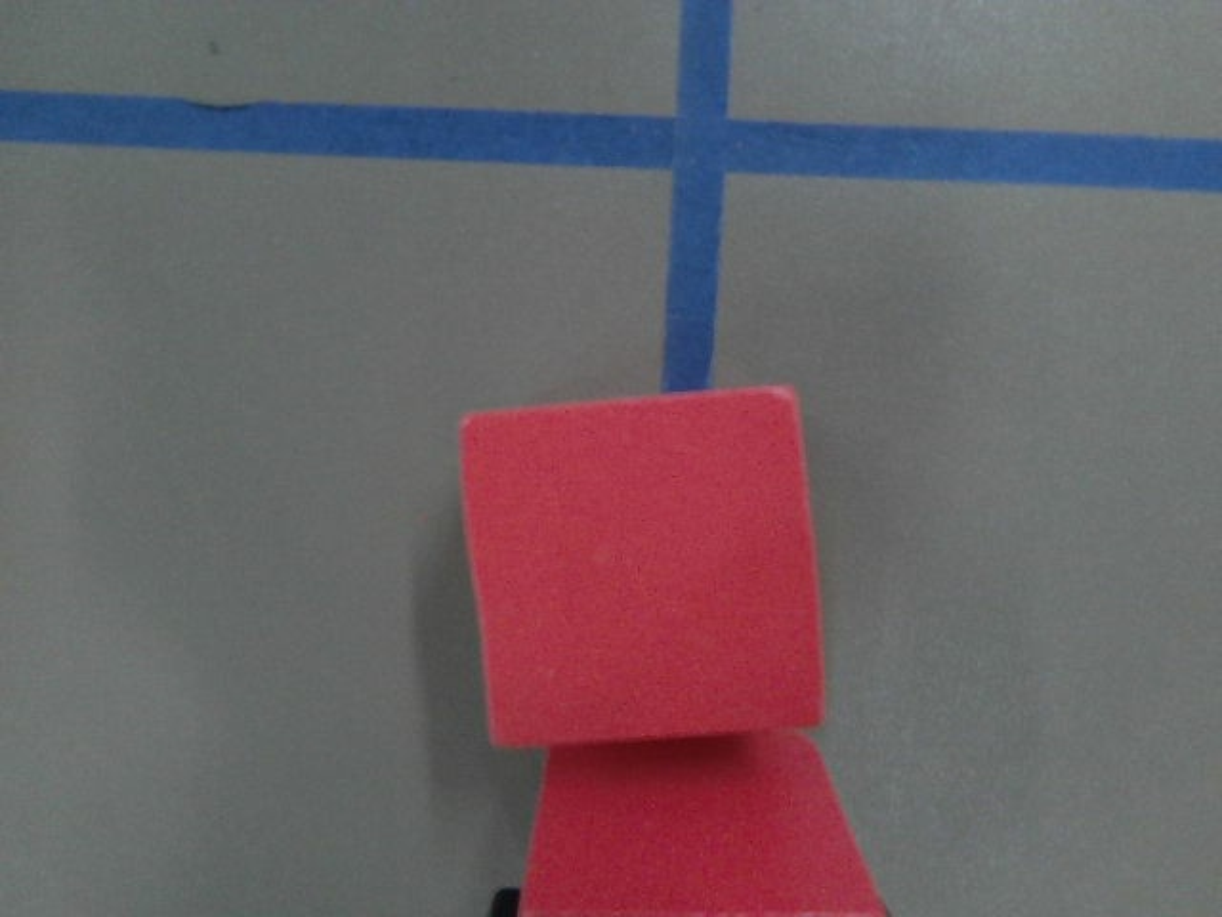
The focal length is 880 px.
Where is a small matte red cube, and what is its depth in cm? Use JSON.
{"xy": [642, 539], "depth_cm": 12.9}
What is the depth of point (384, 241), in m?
0.177
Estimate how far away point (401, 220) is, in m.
0.177
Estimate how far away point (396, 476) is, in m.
0.181
